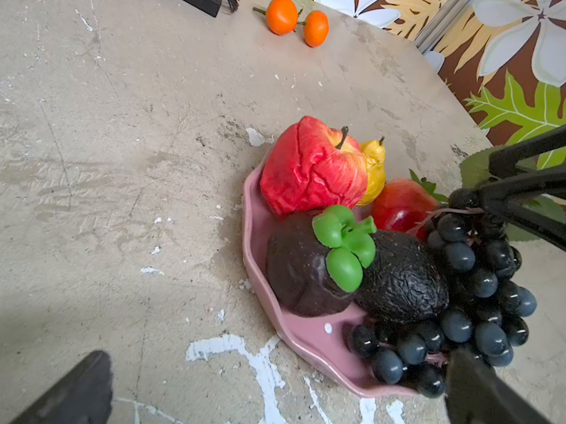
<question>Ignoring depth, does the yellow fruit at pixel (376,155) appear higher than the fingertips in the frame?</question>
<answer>yes</answer>
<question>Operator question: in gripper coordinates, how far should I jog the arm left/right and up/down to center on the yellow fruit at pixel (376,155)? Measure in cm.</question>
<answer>right: 7.8, then down: 2.3</answer>
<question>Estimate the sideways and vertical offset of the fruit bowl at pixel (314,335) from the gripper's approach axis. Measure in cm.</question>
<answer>right: 2.3, then down: 9.7</answer>
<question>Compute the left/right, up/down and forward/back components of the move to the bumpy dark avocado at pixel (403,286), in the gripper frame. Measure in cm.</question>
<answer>right: 8.0, then down: 7.1, then forward: 10.6</answer>
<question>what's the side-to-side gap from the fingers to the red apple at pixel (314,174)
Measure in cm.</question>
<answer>right: 2.3</answer>
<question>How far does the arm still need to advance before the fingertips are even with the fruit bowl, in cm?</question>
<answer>9.3</answer>
